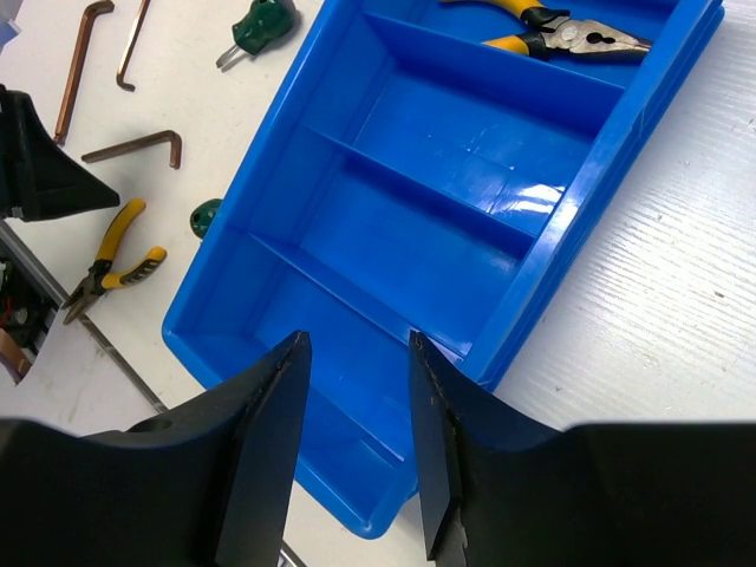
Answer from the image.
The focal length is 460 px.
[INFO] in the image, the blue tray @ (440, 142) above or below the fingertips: above
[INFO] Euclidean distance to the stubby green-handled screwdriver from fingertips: 354 mm
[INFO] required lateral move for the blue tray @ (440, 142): right
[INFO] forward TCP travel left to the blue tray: 203 mm
